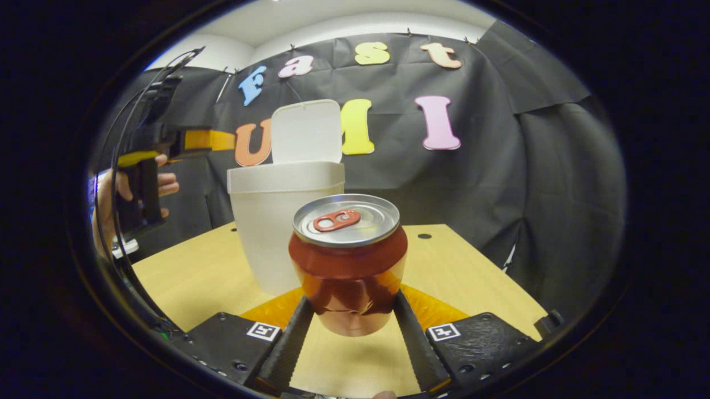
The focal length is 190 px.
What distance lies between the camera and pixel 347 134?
75.2 cm

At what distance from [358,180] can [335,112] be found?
16.03 inches

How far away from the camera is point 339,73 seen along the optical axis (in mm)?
727

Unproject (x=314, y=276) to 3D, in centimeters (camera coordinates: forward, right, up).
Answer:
(7.5, -1.9, -4.0)

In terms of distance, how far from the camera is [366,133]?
733mm

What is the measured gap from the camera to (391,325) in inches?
8.96

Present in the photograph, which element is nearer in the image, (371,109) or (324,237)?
(324,237)

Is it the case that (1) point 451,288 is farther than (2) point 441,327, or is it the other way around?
(1) point 451,288

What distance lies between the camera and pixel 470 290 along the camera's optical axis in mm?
279

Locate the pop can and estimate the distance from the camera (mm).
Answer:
[348, 263], 74 mm

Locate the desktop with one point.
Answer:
(208,280)

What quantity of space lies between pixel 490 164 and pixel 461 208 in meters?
0.262

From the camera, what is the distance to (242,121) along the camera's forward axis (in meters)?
0.869

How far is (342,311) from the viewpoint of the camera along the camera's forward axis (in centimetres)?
8.5

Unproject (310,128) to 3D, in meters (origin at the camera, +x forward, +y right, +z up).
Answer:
(0.407, -0.109, 0.202)

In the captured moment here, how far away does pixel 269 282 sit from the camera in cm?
29.1

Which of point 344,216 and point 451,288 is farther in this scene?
point 451,288

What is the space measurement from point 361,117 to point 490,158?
0.606 meters

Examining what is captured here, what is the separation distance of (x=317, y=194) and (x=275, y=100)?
93.9cm
